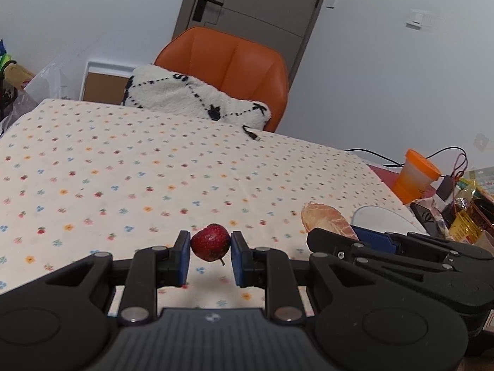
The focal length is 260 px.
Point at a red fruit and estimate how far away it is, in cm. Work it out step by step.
Pixel: (211, 242)
Endpoints: (201, 259), (221, 225)
Size in the image = √((221 − 201)² + (259 − 225)²) = 39 px
Real size ≈ 2.3 cm
Distance = focal length × real size ÷ size in the image = 260 × 2.3 ÷ 39 = 15.3 cm
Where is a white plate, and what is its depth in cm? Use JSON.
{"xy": [370, 217], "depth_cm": 30.8}
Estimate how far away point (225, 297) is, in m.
0.20
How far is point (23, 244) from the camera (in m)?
0.17
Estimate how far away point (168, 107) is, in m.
0.78
